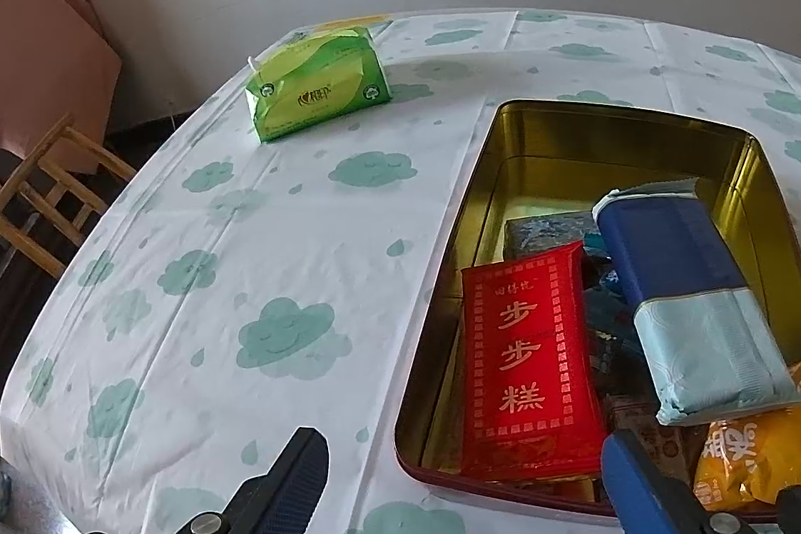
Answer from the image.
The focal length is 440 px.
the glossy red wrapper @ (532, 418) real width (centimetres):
5
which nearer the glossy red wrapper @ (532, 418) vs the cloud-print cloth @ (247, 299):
glossy red wrapper
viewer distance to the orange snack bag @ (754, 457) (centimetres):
14
